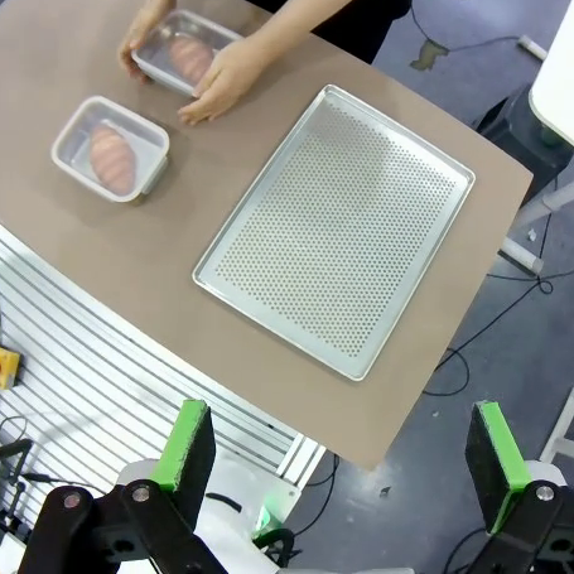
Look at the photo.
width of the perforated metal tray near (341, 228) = 31 centimeters
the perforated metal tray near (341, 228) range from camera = 72 centimeters
